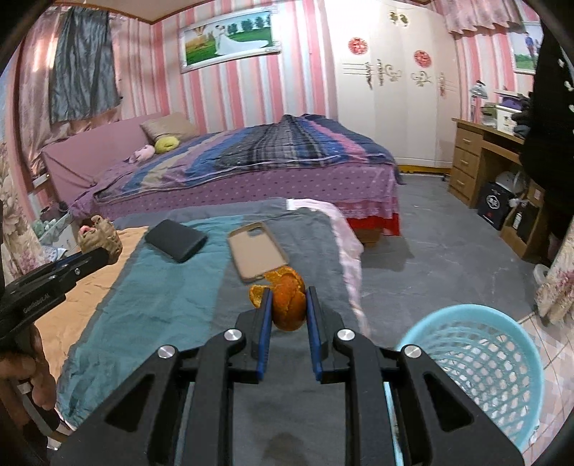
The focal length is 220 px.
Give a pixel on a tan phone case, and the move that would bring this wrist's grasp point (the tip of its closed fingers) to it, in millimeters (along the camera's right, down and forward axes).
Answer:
(257,251), offset (-52, -10, 236)

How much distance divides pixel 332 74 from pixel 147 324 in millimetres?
2855

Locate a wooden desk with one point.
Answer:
(481,161)

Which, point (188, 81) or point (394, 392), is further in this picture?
point (188, 81)

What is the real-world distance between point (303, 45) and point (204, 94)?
4.590ft

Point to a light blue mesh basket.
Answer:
[481, 362]

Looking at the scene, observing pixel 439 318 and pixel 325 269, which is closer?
pixel 439 318

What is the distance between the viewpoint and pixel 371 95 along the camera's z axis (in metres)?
1.763

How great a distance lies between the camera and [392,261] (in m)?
1.022

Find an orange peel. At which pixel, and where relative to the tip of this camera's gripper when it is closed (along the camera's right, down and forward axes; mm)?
(287,303), offset (-1, -3, -22)

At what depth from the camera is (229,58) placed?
2022 mm

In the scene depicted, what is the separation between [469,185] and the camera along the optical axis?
1379 mm

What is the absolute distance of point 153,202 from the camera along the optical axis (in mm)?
968

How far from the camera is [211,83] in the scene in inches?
87.27

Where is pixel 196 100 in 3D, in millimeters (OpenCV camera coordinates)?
(-1210, -1778, 2334)

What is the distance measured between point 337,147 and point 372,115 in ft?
4.570

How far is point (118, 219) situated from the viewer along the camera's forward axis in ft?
1.754

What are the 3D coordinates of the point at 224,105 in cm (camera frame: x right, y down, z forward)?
(-81.4, -166.1, 240.1)

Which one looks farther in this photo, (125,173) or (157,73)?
(157,73)

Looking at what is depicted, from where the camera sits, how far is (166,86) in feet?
7.121

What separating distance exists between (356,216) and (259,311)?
3.063 ft
